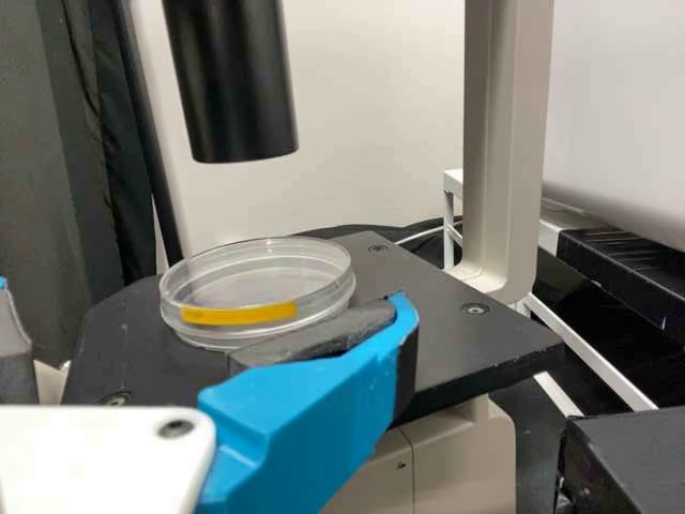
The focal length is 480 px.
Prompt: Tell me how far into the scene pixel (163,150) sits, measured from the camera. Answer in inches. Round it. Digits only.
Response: 36

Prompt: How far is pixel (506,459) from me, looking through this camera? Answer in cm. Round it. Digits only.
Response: 25

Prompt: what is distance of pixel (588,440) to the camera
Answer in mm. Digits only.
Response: 168

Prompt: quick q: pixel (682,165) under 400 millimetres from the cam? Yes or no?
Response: Yes.

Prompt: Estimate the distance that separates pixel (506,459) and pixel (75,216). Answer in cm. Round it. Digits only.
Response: 86

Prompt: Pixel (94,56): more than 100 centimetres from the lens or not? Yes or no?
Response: No.

